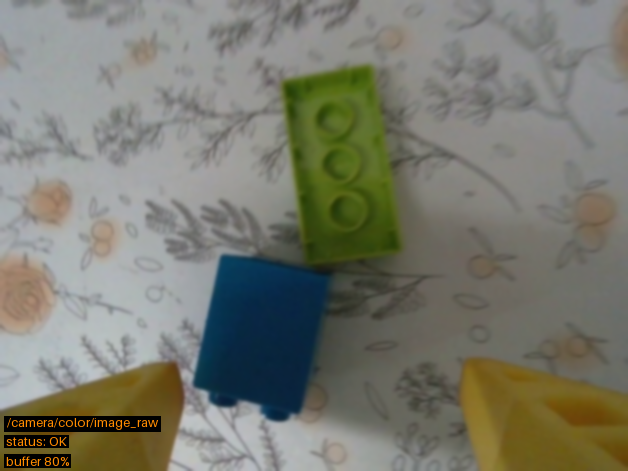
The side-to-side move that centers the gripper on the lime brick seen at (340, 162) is 0.3 inches to the right.
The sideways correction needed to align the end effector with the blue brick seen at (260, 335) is 0.7 inches to the left.
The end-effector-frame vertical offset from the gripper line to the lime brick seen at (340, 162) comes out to 1.6 inches up.
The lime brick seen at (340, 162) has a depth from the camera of 5.0 inches.
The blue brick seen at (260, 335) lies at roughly 4.2 inches from the camera.
